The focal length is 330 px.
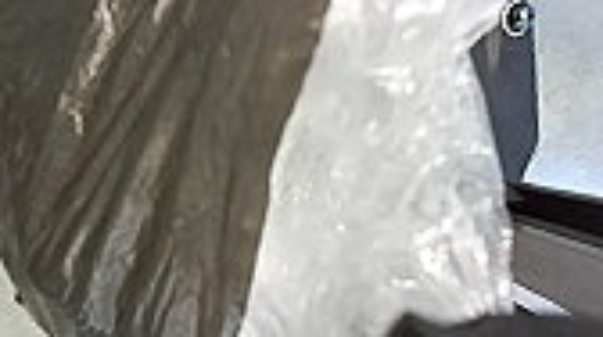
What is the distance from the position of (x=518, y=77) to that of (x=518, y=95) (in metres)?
0.03

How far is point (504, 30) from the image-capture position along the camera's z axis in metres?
0.52

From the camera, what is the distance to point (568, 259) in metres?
0.19

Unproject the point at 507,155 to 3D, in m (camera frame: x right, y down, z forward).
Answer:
(0.331, -0.020, 0.521)

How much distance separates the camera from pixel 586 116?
102.7 cm

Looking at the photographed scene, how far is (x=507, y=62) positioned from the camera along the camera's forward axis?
1.743 feet

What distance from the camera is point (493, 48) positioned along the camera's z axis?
0.52 m

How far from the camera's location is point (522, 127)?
547 mm

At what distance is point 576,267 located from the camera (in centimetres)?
19.0

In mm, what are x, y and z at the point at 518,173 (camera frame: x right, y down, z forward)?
(351, 9, 525)

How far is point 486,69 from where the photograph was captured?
20.45 inches

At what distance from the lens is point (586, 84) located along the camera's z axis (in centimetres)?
101.1

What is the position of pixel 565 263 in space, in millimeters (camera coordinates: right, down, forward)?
(158, 57, 194)
